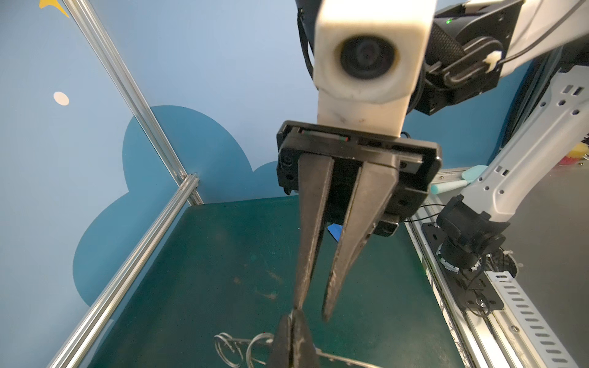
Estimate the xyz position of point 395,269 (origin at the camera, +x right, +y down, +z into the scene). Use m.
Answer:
(0.235, 0.135, 0.461)

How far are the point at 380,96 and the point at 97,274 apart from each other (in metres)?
0.629

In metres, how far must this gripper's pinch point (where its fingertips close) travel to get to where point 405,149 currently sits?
0.115

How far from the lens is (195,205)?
763 mm

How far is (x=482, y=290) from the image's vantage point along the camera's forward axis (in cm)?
39.2

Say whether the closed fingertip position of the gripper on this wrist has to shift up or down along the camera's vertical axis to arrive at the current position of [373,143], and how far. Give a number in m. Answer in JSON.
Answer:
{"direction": "up", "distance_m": 0.087}

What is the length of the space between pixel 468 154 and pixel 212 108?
0.772 meters

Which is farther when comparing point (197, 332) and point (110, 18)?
point (110, 18)

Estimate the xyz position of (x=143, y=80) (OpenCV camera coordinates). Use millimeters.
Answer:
(-388, -307, 544)

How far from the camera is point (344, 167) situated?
12.7 cm

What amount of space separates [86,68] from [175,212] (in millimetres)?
366

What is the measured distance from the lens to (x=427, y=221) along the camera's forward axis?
1.746 ft

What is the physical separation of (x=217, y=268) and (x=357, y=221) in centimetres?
51.6

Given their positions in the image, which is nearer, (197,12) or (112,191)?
(197,12)

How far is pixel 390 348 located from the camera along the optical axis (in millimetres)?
363

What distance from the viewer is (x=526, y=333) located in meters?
0.342

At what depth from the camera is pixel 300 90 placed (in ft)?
1.764

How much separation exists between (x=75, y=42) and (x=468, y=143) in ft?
3.334

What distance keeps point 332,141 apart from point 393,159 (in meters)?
0.037

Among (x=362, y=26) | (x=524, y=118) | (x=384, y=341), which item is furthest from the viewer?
(x=524, y=118)

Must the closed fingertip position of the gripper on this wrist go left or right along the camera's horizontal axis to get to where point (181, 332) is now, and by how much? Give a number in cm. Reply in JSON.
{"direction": "left", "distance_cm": 23.3}

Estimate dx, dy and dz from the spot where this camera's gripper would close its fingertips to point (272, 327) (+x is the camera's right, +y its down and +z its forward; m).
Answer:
(-0.035, 0.181, 0.327)

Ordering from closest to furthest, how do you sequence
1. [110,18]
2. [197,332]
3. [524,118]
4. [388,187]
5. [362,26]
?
[362,26], [388,187], [197,332], [110,18], [524,118]

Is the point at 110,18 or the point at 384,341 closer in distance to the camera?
the point at 384,341

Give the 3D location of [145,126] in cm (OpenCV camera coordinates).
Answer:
(-41.7, -21.1, 59.6)

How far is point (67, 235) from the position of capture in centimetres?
41.5

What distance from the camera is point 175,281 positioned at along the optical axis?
0.539 meters
